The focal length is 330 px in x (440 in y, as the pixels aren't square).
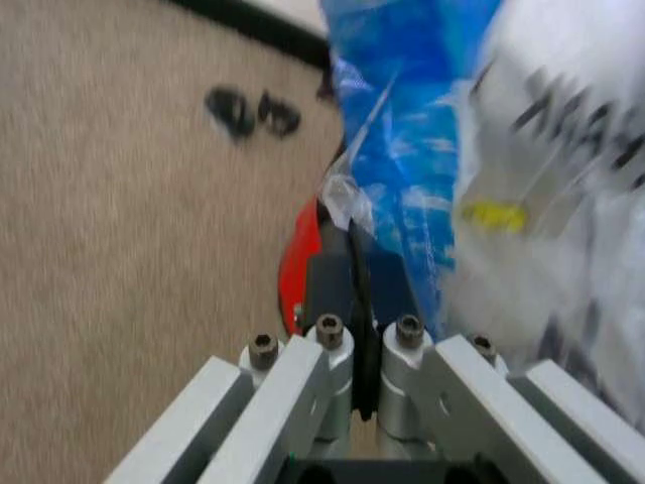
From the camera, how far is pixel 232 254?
1.376ft

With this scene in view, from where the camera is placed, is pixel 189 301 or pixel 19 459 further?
pixel 189 301

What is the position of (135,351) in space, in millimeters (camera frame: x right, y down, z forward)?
(-196, 84, 345)

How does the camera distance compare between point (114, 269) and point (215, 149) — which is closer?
point (114, 269)

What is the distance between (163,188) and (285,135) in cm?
18.8

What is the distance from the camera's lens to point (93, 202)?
0.367m

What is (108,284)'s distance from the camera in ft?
1.157

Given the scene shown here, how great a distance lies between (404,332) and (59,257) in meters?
0.387

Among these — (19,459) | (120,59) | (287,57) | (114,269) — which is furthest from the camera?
(287,57)

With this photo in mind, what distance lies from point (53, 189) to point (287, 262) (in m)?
0.261

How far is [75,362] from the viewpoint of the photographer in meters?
0.321

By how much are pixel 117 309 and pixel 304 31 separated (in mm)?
400

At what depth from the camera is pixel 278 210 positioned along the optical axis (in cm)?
46.6

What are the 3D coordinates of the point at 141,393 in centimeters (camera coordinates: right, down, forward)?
(-18.4, 11.5, 33.5)

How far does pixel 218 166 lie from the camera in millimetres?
445

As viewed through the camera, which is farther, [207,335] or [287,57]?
[287,57]

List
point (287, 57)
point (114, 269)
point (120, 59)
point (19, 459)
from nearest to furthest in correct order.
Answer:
point (19, 459)
point (114, 269)
point (120, 59)
point (287, 57)

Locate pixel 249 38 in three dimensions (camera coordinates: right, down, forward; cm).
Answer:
(-11.4, -24.7, 52.3)

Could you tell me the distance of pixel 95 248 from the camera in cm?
35.7

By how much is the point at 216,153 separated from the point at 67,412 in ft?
0.895

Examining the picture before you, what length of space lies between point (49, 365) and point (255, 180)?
27.3 cm

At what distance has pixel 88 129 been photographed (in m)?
0.385

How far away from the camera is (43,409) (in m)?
0.299
